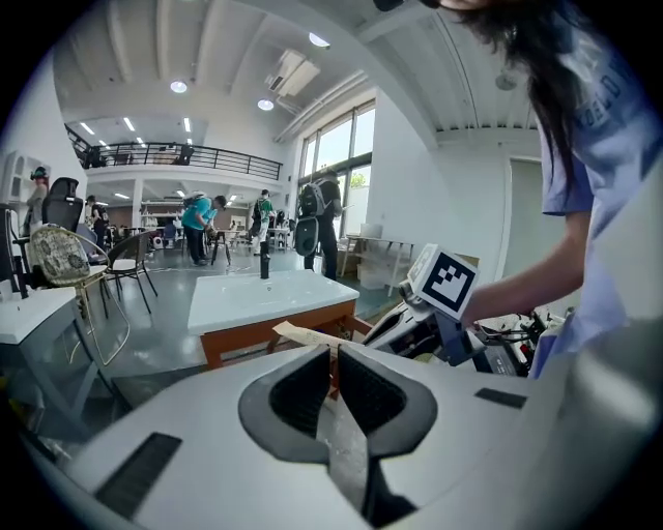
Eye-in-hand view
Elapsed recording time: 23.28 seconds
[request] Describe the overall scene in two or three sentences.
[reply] A wide fisheye view shows a bright, white-walled indoor space with tall windows and a railed upper level. Several people stand or bend over in the background among tables and chairs, while a person in a light-coloured short-sleeved top reaches in from the right. Dark gripper jaws are in the foreground.
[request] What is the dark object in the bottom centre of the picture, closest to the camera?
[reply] It is a gripper with two dark jaws.
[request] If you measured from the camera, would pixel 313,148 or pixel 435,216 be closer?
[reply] pixel 435,216
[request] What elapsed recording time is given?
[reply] The elapsed recording time given is 23.28 seconds.
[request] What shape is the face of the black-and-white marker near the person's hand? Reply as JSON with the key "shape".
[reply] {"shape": "square"}
